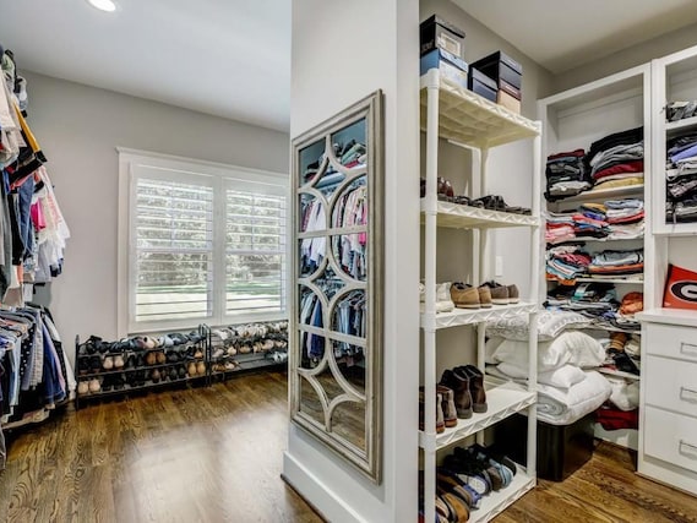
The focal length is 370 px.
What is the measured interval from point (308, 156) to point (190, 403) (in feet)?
7.93

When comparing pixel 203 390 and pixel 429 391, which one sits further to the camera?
pixel 203 390

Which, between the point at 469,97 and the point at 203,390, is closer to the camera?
the point at 469,97

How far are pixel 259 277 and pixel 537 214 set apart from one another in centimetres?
314

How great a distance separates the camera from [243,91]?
3.40 metres

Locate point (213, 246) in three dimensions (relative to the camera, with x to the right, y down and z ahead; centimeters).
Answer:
(-144, -16, 392)

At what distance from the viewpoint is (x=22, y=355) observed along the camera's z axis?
237 cm

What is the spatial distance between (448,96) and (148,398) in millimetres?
3352

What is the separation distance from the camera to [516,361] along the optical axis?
213 cm

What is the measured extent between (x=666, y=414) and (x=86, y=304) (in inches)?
168

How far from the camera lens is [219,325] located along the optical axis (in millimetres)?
3971

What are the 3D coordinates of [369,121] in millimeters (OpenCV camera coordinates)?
(83, -554, 1460)

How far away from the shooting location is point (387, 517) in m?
1.42

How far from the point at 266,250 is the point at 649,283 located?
3491 mm

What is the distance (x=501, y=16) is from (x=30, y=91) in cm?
363

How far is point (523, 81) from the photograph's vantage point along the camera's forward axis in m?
2.54

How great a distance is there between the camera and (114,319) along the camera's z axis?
3.43 meters

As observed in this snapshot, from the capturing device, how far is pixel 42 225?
2.37 meters

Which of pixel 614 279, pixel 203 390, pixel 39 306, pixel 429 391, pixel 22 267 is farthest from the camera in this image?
pixel 203 390

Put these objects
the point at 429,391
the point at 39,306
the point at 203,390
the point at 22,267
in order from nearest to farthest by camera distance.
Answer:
the point at 429,391 < the point at 22,267 < the point at 39,306 < the point at 203,390

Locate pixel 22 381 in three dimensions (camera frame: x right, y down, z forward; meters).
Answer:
(-2.10, 0.78, 2.38)

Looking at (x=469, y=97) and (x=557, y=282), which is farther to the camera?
(x=557, y=282)

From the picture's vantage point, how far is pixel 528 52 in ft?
8.19
